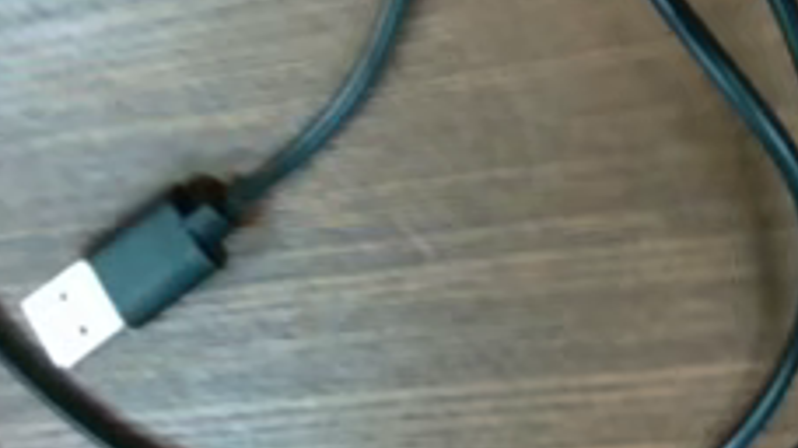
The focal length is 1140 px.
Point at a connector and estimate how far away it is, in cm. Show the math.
Position in the image: (162, 253)
Endpoints: (111, 237), (161, 308)
Apparent size = √((161 - 111)² + (308 - 237)²) = 87 px
Actual size ≈ 1.3 cm
Depth = focal length · actual size / apparent size = 1140 · 1.3 / 87 = 17.0 cm
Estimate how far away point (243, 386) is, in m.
0.179
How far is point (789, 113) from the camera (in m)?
0.160
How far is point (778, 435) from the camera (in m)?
0.173
